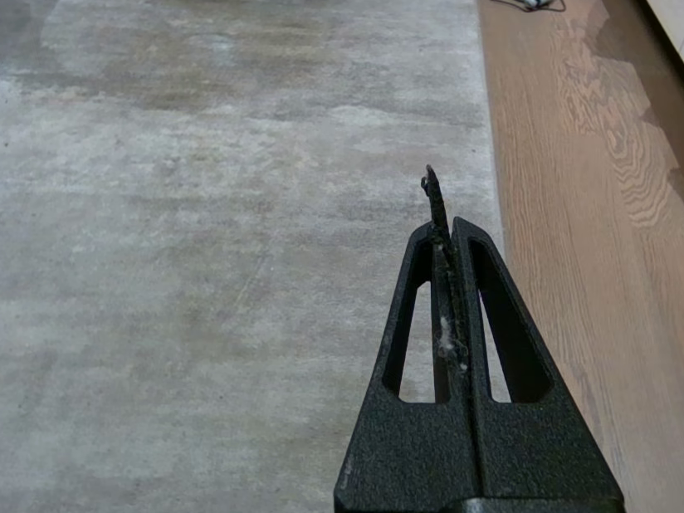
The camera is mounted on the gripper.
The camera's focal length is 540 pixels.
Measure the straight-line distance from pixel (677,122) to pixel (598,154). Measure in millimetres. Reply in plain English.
Between pixel (677,122) and pixel (598,154), the distance is 268 millimetres.
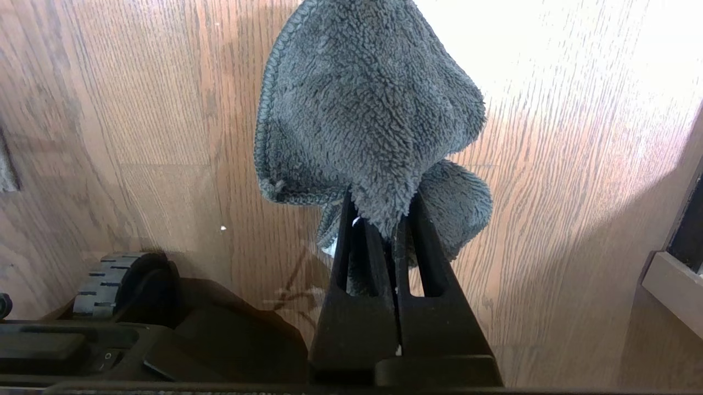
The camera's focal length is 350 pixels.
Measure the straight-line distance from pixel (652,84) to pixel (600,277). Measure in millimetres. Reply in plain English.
Between pixel (652,84) and pixel (600,277), the distance is 277 millimetres.
